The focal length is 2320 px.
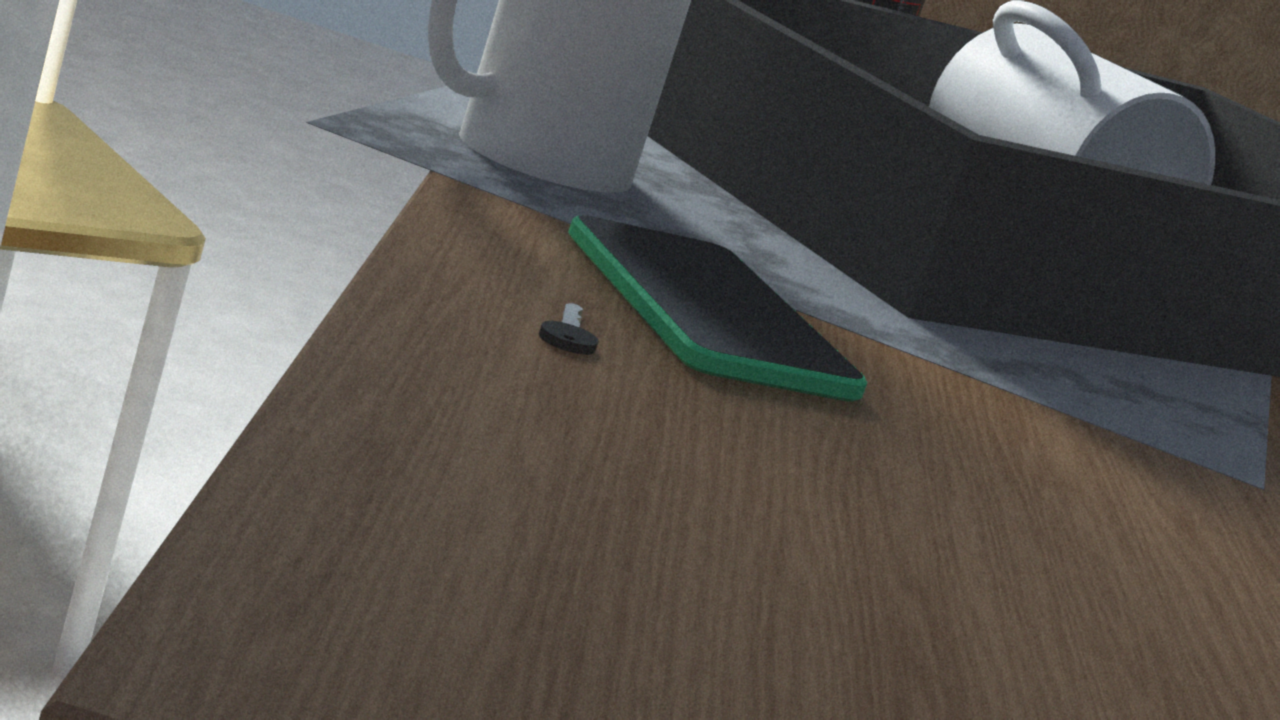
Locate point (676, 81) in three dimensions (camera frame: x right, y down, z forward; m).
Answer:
(0.017, -0.129, 1.079)

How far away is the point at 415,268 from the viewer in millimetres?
768

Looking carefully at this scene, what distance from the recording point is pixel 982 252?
3.016 ft

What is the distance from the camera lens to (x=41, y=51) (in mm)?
1461

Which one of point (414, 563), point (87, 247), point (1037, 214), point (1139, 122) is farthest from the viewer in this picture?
point (87, 247)

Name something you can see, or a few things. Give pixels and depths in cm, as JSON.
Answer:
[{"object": "key", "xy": [569, 333], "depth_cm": 74.0}]

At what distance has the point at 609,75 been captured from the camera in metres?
0.934

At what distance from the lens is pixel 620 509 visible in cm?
61.5

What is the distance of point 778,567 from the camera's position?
0.611 metres

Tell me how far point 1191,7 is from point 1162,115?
1.511ft

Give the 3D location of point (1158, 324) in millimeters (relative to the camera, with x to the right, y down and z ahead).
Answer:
(219, -15, 980)

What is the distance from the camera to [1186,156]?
3.728 feet

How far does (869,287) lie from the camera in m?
0.938

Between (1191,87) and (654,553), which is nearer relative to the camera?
(654,553)

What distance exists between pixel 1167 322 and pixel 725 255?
0.216 metres

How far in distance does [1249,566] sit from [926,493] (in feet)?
0.379

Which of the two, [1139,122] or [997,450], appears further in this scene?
[1139,122]

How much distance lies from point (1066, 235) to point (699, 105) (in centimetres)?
20.1
